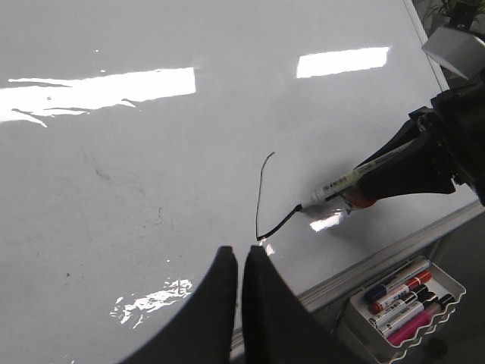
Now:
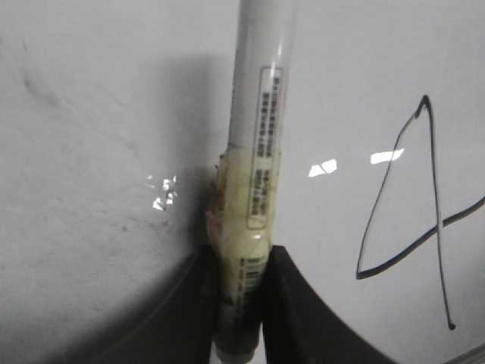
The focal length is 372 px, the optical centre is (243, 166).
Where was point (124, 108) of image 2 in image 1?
[137, 174]
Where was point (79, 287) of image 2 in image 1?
[131, 249]
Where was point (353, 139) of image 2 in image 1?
[237, 172]
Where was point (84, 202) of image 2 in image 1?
[127, 213]
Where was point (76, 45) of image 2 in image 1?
[116, 154]
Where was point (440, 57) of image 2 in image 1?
[269, 131]
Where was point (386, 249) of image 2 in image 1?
[267, 221]
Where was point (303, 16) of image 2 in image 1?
[202, 126]
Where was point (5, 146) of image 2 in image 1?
[96, 195]
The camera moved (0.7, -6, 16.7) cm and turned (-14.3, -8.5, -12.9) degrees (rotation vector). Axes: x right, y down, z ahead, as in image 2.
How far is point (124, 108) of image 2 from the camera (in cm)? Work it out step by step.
Same point in image 1: (137, 174)
Lens distortion: small
Without the rotation = (137, 174) rotated by (14.3, 8.5, 12.9) degrees = (203, 63)
Disparity in x = 203 - 124 = 79 px
Pixels from centre = 203 - 243 = -40 px
Depth = (focal length · move right - pixels from centre · move ahead) / disparity = (372 · 0.7 - (-40) · 16.7) / 79 = (260.4 - (-668)) / 79 = 928.4 / 79 = 11.8 cm
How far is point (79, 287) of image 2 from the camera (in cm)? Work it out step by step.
Same point in image 1: (131, 249)
Lens distortion: small
Without the rotation = (131, 249) rotated by (14.3, 8.5, 12.9) degrees = (186, 135)
Disparity in y = 135 - 287 = -152 px
Pixels from centre = 135 - 166 = -31 px
Depth = (focal length · move down - pixels from centre · move ahead) / disparity = (372 · (-6) - (-31) · 16.7) / (-152) = (-2232 - (-517.7)) / (-152) = -1714.3 / (-152) = 11.3 cm
